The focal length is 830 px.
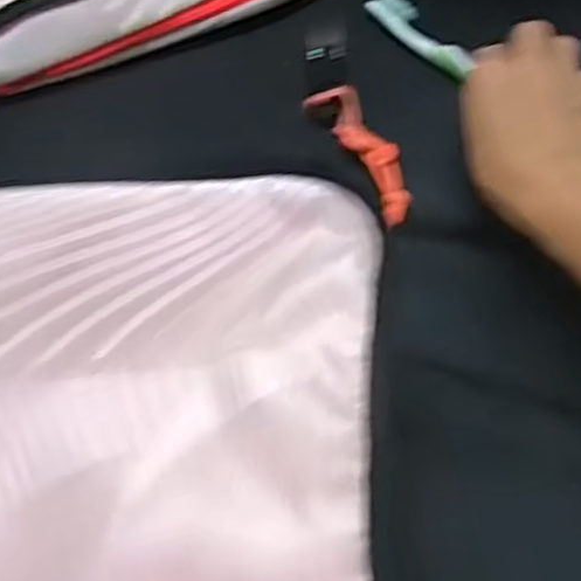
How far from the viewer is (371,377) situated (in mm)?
310

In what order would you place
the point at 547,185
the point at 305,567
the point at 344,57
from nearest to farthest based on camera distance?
the point at 305,567 < the point at 547,185 < the point at 344,57

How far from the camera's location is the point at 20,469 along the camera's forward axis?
14.04 inches

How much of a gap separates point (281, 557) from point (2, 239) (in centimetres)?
19.9

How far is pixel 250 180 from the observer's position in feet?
1.20

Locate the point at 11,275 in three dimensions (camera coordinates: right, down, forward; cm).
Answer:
(-12.6, -0.7, 38.6)

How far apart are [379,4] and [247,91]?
109mm

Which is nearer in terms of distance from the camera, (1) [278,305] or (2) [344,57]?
(1) [278,305]

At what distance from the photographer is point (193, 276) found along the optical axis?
0.37m

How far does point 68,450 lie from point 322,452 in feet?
0.38

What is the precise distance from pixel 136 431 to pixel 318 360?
0.08 m

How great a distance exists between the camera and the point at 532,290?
42.0 centimetres

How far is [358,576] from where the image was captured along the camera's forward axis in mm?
283

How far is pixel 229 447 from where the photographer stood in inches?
12.71

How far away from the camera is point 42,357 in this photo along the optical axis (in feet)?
1.23

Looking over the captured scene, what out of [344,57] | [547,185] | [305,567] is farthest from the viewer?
[344,57]

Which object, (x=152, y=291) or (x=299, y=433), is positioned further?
(x=152, y=291)

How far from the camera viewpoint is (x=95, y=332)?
1.226 ft

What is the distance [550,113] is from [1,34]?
1.067ft

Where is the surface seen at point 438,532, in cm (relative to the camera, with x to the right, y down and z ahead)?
(6.5, 10.6, 36.4)

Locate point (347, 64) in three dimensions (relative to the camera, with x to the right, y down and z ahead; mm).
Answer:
(37, -146, 536)

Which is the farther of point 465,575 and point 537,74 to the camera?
point 537,74

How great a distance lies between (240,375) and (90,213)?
0.11 metres
